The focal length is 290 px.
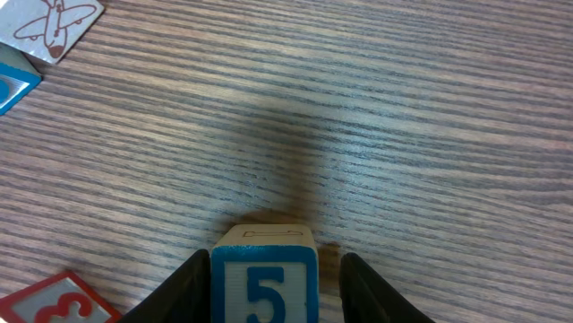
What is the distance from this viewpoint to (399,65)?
113 mm

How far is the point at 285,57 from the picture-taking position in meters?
0.114

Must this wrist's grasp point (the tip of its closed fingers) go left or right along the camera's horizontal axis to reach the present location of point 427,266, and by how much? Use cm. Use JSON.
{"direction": "right", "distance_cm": 5.5}

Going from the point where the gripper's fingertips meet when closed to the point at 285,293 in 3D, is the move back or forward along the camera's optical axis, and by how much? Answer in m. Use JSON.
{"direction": "back", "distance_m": 0.018}

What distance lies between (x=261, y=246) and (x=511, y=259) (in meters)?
0.099

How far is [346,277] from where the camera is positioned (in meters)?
0.088

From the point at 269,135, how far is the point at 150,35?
0.062m

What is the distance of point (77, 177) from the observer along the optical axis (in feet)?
0.373

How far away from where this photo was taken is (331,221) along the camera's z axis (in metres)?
0.111

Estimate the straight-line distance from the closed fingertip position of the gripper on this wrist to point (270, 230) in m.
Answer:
0.013

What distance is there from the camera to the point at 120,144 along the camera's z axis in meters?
0.114

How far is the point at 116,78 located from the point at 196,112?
0.115 feet

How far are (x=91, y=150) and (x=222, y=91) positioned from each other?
5.7 centimetres

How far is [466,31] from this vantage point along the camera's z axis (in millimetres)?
112

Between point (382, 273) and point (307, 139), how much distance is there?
5.8cm

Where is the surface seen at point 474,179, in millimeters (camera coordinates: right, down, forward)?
(73, 8, 111)

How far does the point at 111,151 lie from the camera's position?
4.48 inches

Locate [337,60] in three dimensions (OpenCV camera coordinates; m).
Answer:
(0.021, -0.039, 0.113)

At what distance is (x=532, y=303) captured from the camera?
0.109m

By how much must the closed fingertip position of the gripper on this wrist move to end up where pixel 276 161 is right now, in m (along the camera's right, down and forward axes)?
(-0.003, -0.034, 0.018)

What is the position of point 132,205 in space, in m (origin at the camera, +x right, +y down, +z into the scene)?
(-0.059, 0.017, 0.113)

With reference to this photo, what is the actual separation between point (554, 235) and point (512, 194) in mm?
22
